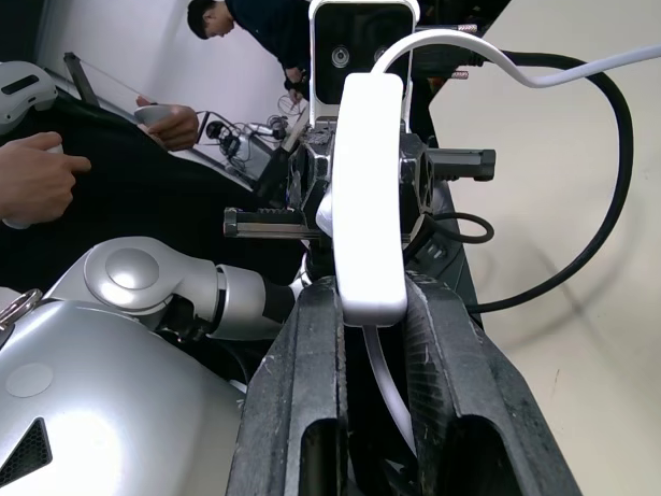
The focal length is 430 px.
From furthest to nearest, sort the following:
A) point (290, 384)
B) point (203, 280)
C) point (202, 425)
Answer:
point (203, 280) > point (202, 425) > point (290, 384)

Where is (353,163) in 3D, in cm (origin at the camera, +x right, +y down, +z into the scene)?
(0.5, -1.8, 8.8)

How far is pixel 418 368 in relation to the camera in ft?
0.241

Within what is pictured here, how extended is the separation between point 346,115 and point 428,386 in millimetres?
58

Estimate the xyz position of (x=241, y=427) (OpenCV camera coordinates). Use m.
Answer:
(-0.013, 0.026, 0.060)

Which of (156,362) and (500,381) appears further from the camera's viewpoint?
(156,362)

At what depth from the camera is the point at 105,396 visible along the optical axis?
20.6 cm

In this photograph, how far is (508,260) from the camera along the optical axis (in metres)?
0.336

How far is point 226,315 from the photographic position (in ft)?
1.135

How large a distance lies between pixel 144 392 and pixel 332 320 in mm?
189

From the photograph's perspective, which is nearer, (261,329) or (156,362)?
(156,362)

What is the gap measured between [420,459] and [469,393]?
0.020m

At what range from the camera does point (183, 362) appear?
0.865ft

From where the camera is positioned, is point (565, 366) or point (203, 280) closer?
point (565, 366)

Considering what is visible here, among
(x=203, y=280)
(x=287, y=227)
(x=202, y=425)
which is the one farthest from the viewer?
(x=203, y=280)

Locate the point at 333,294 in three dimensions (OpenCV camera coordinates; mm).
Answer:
(1, 8, 77)

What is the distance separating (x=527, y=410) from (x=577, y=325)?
233 mm

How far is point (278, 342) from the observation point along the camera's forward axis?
0.231 feet

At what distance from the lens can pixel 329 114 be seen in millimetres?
196

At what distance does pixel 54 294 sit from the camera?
0.924 feet

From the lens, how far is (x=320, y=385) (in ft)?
0.200

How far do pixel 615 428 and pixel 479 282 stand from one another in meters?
0.157

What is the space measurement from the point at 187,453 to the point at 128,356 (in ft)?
0.212
